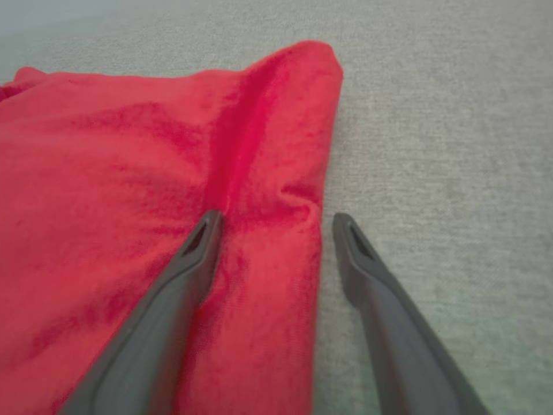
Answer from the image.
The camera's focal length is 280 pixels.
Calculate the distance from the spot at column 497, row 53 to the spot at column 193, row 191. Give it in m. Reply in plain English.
The distance is about 0.165 metres.
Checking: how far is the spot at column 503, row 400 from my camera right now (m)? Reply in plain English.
Around 0.068 metres.
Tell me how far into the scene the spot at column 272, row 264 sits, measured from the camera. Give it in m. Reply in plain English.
About 0.086 metres.
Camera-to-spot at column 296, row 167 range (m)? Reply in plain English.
0.099 metres or so.
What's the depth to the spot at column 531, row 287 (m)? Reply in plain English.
The depth is 0.079 metres.
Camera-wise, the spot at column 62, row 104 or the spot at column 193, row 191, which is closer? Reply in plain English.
The spot at column 193, row 191 is closer.
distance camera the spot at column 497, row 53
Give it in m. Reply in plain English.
I'd estimate 0.136 metres.
